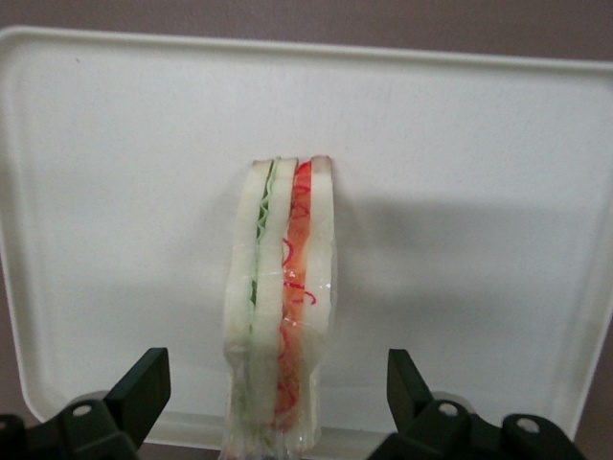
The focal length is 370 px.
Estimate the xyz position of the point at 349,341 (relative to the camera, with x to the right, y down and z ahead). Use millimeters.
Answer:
(27, 71, 246)

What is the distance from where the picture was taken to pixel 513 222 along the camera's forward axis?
0.220 meters

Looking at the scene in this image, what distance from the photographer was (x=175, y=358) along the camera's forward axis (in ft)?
0.848

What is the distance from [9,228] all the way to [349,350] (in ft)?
0.766

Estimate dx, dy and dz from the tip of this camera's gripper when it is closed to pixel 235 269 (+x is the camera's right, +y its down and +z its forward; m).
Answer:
(-0.021, -0.037, 0.002)

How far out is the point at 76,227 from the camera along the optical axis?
0.778 ft

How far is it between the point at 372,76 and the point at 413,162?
0.174 feet

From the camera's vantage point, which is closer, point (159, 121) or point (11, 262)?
point (159, 121)

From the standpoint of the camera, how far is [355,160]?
0.216 meters

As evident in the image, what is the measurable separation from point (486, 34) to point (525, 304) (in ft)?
0.525

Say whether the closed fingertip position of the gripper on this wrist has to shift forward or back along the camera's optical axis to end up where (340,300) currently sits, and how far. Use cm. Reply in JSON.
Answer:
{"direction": "forward", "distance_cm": 7.5}

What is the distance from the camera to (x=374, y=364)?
25.0 centimetres

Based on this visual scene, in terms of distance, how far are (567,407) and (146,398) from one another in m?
0.266

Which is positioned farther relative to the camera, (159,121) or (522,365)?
(522,365)

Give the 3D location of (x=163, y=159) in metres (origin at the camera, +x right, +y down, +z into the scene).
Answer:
(-0.088, -0.045, 0.223)

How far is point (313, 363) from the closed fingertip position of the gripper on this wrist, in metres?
0.018

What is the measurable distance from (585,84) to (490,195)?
2.89 inches

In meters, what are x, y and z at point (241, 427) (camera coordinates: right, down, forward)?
(-0.028, 0.079, 0.152)

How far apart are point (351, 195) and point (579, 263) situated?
0.144m

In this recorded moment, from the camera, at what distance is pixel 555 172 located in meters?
0.211

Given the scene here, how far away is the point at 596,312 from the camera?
0.230 m

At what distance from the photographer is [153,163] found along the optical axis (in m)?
0.224

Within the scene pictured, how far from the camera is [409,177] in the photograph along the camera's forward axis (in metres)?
0.217

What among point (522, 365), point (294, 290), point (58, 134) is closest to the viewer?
point (294, 290)

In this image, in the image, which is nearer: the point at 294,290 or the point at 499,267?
the point at 294,290

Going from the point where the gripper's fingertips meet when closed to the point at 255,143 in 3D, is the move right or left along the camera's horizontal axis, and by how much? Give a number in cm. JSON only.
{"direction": "left", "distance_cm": 1.9}

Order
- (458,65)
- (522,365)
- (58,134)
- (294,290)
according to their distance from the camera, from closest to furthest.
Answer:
(294,290), (458,65), (58,134), (522,365)
